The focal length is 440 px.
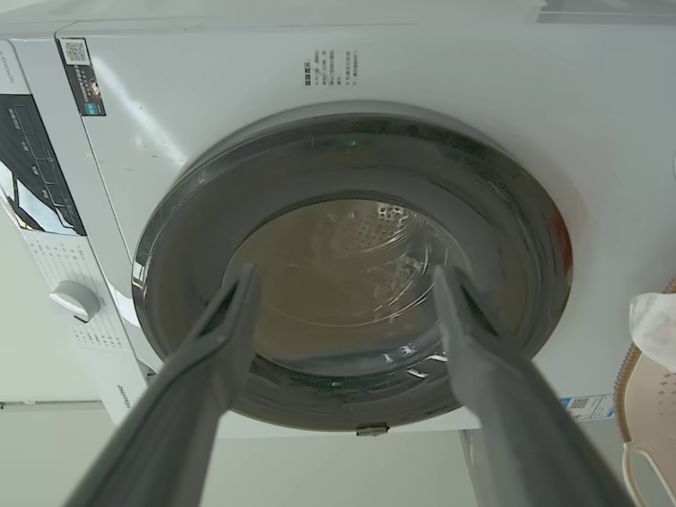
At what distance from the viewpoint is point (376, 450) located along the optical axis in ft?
4.748

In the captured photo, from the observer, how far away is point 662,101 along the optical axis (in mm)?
419

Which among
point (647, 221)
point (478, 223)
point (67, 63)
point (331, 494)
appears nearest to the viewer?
point (67, 63)

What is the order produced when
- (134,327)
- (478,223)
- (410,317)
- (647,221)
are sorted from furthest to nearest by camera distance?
(410,317) → (134,327) → (647,221) → (478,223)

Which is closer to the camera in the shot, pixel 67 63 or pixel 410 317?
pixel 67 63

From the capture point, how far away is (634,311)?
521mm

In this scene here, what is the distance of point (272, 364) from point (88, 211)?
30.5cm

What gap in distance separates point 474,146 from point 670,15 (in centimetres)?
24.9

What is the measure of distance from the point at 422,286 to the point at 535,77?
0.976 ft

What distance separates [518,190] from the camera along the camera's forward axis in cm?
41.2

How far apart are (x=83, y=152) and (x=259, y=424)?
1.554 ft

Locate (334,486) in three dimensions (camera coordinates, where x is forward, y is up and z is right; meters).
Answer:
(1.359, -0.719, -0.013)

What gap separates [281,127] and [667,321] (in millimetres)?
455

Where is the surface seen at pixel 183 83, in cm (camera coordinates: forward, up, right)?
(38.8, 14.9, -13.6)

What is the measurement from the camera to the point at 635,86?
40.9cm

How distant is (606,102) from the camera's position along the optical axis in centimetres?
41.7

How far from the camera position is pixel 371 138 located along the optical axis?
372 mm

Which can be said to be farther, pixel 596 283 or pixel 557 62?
pixel 596 283

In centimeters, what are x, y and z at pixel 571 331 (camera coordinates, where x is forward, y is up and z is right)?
(60.5, -10.7, 32.0)

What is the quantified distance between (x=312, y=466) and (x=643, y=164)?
1293 millimetres

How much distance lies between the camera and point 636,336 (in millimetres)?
501

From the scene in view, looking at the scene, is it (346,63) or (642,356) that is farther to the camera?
(642,356)

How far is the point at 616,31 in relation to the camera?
37.9 centimetres
